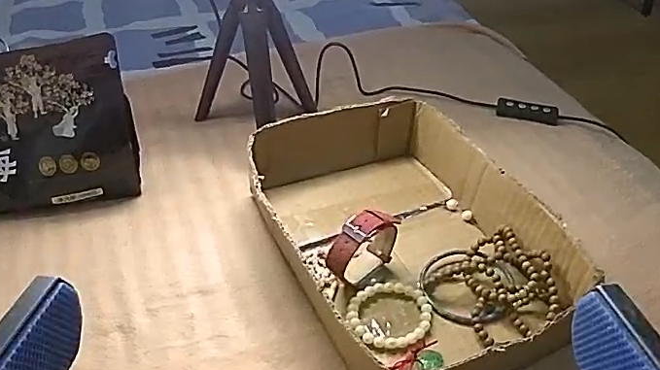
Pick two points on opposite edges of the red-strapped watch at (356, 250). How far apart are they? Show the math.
Actual span ≈ 5.6 cm
Endpoints: (334, 273), (392, 215)
Span in pixels = √((392 - 334)² + (273 - 215)²) = 82 px
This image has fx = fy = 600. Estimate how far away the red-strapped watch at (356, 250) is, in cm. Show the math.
Depth = focal length × actual span / span in pixels = 600 × 5.6 / 82 = 41.0 cm
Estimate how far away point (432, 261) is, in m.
0.44
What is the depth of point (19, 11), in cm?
87.2
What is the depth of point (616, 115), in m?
1.26
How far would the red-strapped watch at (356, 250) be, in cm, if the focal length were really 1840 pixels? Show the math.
Depth = focal length × actual span / span in pixels = 1840 × 5.6 / 82 = 125.7 cm
